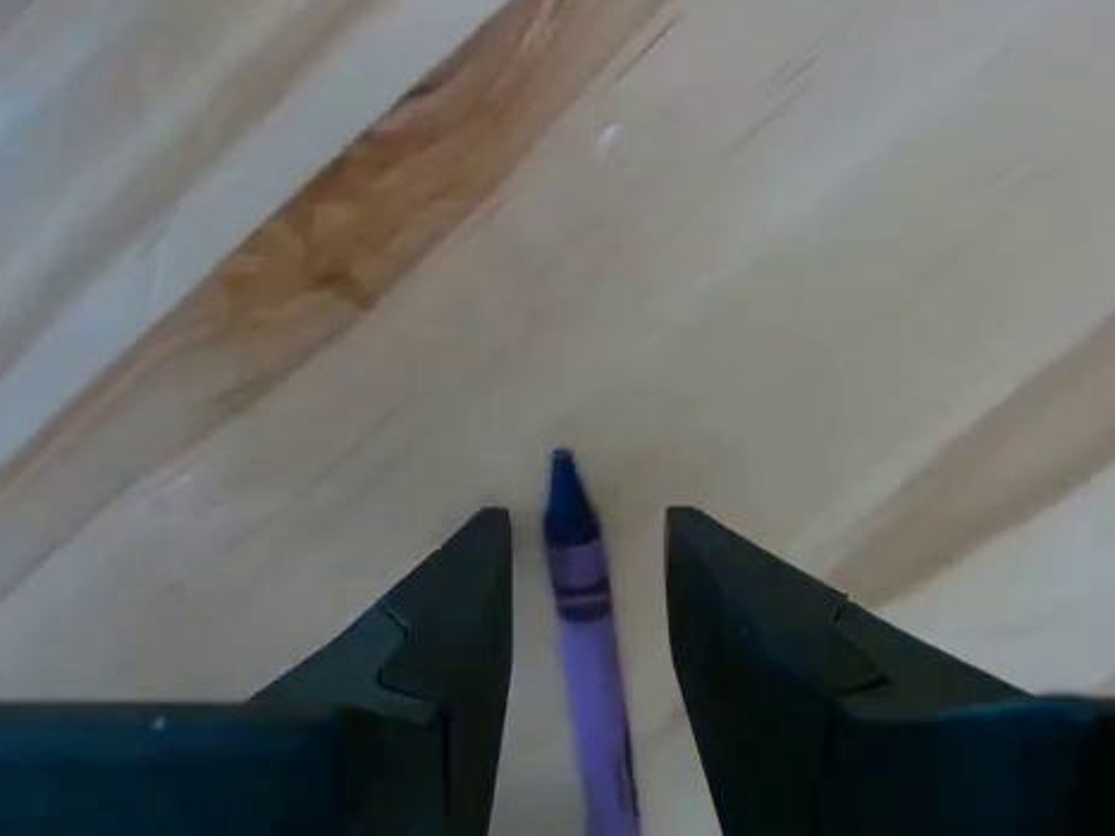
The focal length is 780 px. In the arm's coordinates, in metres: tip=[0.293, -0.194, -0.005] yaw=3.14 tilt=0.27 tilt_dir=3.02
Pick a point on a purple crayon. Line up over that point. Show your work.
Purple crayon: pixel (574, 533)
Spot straight below the gripper: (584, 531)
Error right in the image ≈ -0.001 m
Error up in the image ≈ 0.000 m
Image right, in the arm's axes = (cos(yaw), sin(yaw)) = (cos(3.14), sin(3.14)) = (-1.000, 0.002)
Image up, in the arm's axes = (-sin(yaw), cos(yaw)) = (-0.002, -1.000)
Move = error right · image right + error up · image up = -0.001 · (-1.000, 0.002) + 0.000 · (-0.002, -1.000) = (0.001, 0.000) m
New position = tip + move = (0.293, -0.194) + (0.001, 0.000) = (0.294, -0.194) m
Distance to move = √(0.001² + 0.000²) = 0.001 m
Lined up already (within 0.02 m)? 0.001 < 0.02, so yes
